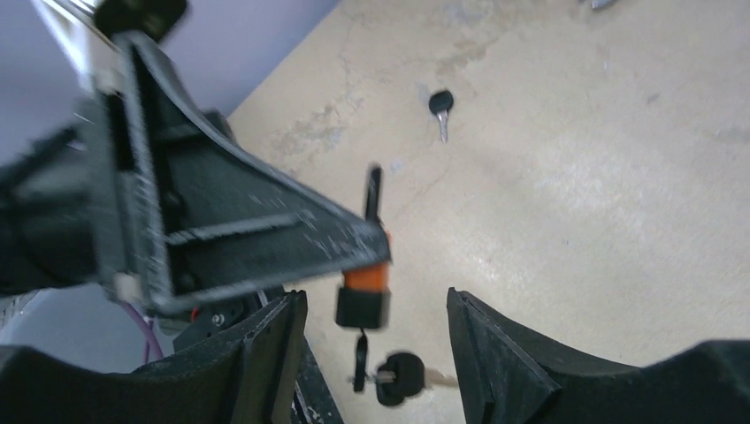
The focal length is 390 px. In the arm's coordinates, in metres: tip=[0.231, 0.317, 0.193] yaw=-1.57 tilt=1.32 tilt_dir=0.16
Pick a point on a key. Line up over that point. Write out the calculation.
Key: at (441, 99)
Going straight down, the gripper lands at: (388, 290)
Gap right in the image: about -0.026 m (measured parallel to the ground, though from here the point appears right of the landing spot)
Gap up in the image: about 0.252 m
Image right, in the arm's axes = (cos(yaw), sin(yaw)) = (cos(-1.57), sin(-1.57)) = (0.001, -1.000)
Image up, in the arm's axes = (-sin(yaw), cos(yaw)) = (1.000, 0.001)
Move = gap right * image right + gap up * image up = -0.026 * (0.001, -1.000) + 0.252 * (1.000, 0.001) = (0.252, 0.026) m
New position = tip + move = (0.231, 0.317) + (0.252, 0.026) = (0.483, 0.343) m
Distance to move = sqrt(0.252^2 + 0.026^2) = 0.253 m
Lined up before moving (within 0.02 m)? 0.253 >= 0.02, so no
